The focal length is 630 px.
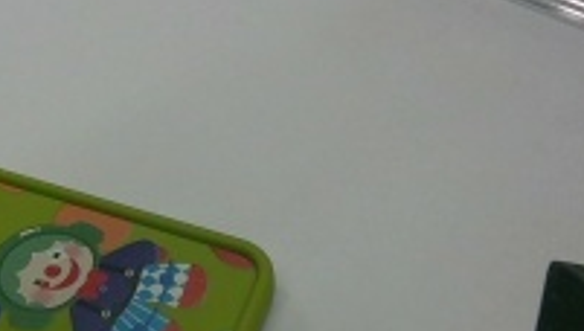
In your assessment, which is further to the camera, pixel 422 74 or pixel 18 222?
pixel 422 74

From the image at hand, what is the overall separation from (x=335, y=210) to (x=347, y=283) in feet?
0.119

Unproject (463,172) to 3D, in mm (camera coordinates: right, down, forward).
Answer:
(71, 4, 287)

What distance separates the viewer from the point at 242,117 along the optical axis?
297 millimetres

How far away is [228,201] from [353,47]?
0.131 meters

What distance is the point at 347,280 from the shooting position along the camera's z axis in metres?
0.236

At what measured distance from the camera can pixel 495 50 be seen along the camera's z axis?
1.180ft

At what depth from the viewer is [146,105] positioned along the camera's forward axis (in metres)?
0.296

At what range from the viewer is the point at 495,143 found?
30.4 cm

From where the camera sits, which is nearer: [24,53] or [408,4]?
[24,53]

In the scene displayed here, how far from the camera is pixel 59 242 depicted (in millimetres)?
220

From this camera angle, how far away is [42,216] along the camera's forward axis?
0.229 metres

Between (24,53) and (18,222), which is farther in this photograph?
(24,53)

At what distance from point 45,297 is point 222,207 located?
8.1 cm

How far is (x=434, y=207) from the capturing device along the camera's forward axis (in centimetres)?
27.0

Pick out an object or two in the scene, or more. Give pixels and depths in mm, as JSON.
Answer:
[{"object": "phone case", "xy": [79, 294], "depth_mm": 204}]

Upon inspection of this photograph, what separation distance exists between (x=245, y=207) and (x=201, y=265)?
0.042 metres

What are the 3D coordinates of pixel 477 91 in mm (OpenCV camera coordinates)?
(87, -34, 331)
